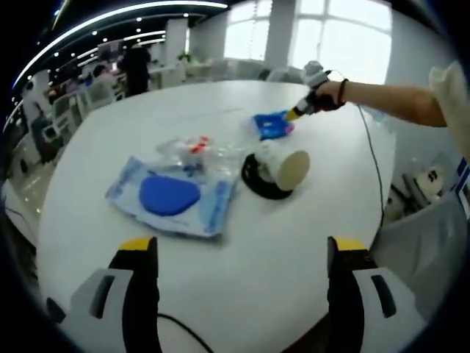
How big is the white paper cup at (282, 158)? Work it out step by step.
Real size ≈ 9.1 cm
Endpoints: (268, 140), (301, 180)
Size in pixels = √((301 - 268)² + (180 - 140)²) = 52 px
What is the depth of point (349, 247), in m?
0.08
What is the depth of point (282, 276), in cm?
15.8
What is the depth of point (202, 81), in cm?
229.9
